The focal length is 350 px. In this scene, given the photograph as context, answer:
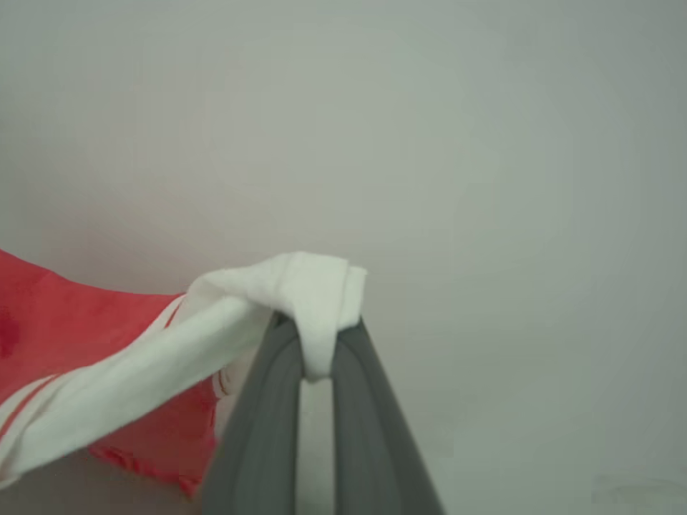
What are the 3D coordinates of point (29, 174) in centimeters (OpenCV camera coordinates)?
(-31.5, -8.4, 31.7)

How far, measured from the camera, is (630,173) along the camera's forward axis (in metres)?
0.276

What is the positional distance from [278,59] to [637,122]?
0.284 m

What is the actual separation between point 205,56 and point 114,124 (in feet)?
0.335

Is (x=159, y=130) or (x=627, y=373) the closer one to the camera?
(x=159, y=130)

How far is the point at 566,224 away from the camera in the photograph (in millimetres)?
275

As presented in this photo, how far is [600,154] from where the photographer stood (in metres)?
0.278

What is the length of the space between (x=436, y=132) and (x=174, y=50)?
0.216 metres

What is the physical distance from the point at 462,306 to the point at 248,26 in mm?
301

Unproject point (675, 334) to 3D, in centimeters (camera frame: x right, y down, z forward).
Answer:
(27.0, 6.3, 29.4)

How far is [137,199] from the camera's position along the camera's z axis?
0.311 meters

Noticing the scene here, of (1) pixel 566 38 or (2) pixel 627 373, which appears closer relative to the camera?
(1) pixel 566 38

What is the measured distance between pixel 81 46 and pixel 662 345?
1.771 ft

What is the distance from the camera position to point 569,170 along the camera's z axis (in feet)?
0.919

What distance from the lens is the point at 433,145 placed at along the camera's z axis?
282 millimetres

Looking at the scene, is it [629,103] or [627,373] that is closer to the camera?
[629,103]

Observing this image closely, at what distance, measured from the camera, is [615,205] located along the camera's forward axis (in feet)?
0.910

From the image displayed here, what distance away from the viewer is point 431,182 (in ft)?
0.899

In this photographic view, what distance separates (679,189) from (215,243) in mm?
381

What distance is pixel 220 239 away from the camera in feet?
1.033

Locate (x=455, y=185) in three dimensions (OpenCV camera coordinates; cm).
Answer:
(8.5, -5.5, 27.3)
